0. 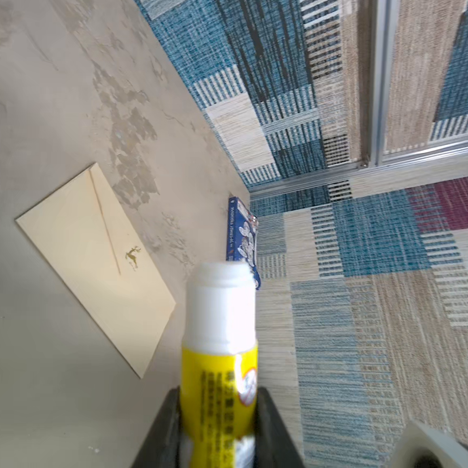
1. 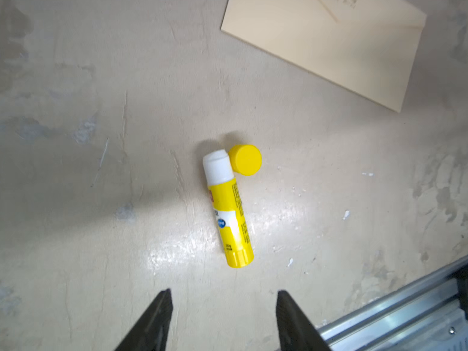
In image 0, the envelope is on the left.
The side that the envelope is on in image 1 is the right.
